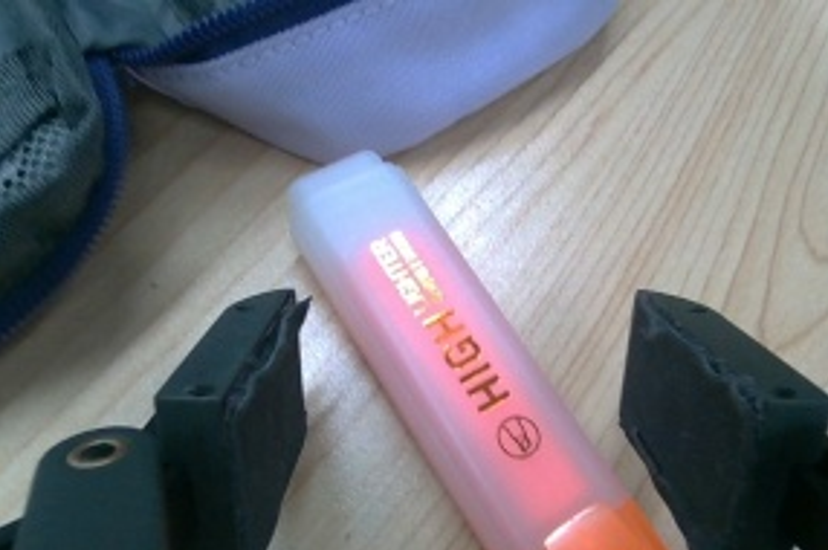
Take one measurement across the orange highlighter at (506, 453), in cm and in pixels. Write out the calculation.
Actual size ≈ 2.4 cm
Edge pixels: (449, 493), (569, 411)
Apparent size = √((569 − 449)² + (493 − 411)²) = 145 px
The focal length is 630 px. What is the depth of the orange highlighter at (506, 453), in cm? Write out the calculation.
Depth = focal length × actual size / apparent size = 630 × 2.4 / 145 = 10.4 cm
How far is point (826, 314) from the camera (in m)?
0.131
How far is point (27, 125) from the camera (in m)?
0.100
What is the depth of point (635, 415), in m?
0.099
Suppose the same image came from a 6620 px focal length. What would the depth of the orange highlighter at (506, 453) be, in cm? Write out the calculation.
Depth = focal length × actual size / apparent size = 6620 × 2.4 / 145 = 109.6 cm
